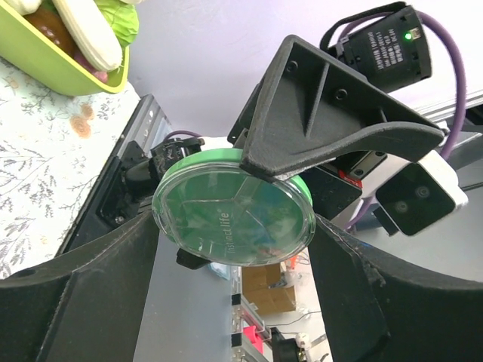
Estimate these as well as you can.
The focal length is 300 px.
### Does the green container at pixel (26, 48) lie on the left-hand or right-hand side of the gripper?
left

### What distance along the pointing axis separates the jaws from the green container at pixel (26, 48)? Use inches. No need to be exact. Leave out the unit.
10

